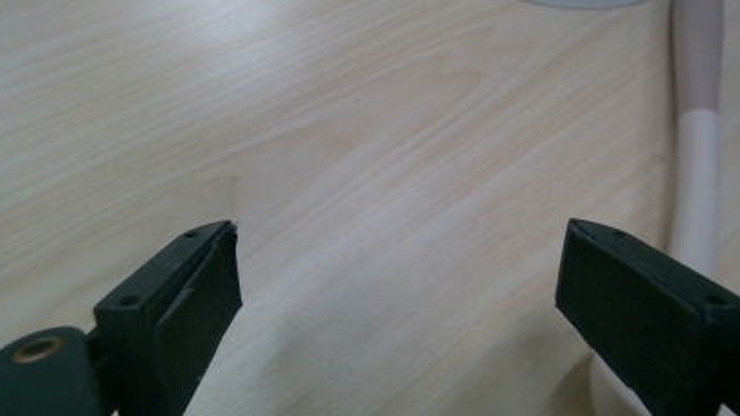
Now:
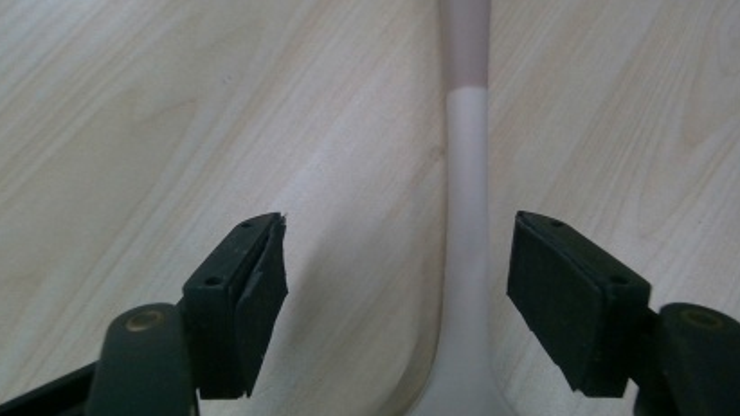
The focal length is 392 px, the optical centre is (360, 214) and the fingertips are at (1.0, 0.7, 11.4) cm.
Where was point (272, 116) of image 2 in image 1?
[535, 99]
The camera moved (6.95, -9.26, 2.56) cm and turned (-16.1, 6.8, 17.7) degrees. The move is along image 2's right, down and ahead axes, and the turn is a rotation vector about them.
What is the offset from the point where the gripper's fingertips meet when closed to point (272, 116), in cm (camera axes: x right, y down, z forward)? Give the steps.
Match in image 1: (535, 99)
Lens distortion: small
Corrected for the turn = (535, 99) rotated by (16.1, -6.8, -17.7) degrees = (439, -75)
Parallax in y = -75 - 116 = -191 px
Pixels from centre = -75 - 214 = -289 px
Depth = (focal length * move down - pixels from centre * move ahead) / parallax = (392 * (-9.26) - (-289) * 2.56) / (-191) = (-3629.92 - (-739.84)) / (-191) = -2890.08 / (-191) = 15.1 cm
Right of the camera = (x - centre x) * depth / focal length = (272 - 360) * 15.1 / 392 = -3.4 cm
Down from the camera = (y - centre y) * depth / focal length = (116 - 214) * 15.1 / 392 = -3.8 cm
From the fingertips = (right, down, depth) - fingertips = (-3.4, -3.8, 15.1) - (1.0, 0.7, 11.4) = (-4.4, -4.5, 3.7) cm
If I closed now, would that point be between the fingertips? no
